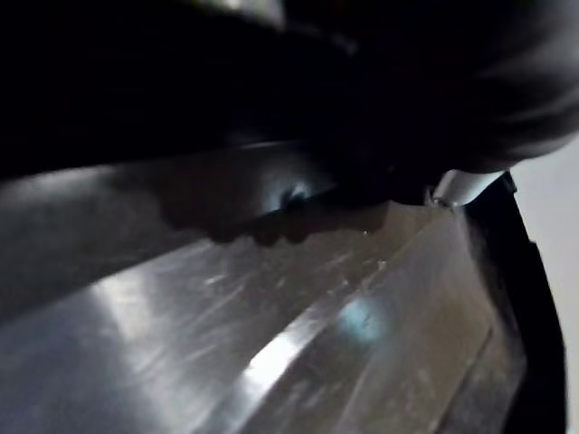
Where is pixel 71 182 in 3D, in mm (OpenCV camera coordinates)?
(-49, -11, 62)

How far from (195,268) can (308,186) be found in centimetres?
4.8

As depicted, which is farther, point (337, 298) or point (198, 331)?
point (337, 298)

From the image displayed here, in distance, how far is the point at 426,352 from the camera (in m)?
0.124

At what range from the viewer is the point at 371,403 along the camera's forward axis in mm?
101

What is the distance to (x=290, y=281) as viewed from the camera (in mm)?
90

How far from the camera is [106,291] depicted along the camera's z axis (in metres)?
0.064

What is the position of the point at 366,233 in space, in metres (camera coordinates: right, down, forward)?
(0.029, 0.000, 0.114)

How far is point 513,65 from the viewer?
4.7 centimetres

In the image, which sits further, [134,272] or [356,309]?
[356,309]

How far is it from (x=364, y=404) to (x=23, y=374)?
9.4cm

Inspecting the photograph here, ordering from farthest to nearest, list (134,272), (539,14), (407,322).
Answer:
(407,322) > (134,272) > (539,14)

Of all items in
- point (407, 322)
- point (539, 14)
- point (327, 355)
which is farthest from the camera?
point (407, 322)

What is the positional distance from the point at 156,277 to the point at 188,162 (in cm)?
3.2

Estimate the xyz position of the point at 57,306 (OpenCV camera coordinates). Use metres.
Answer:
(-0.049, 0.015, 0.058)

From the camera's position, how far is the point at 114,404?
0.060 meters

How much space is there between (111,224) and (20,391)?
1.40 inches

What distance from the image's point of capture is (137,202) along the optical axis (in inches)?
2.73

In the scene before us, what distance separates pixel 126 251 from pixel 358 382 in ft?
0.276

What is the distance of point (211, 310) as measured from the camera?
0.245 ft

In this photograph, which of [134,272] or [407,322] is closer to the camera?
[134,272]

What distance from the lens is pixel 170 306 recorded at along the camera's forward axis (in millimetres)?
70
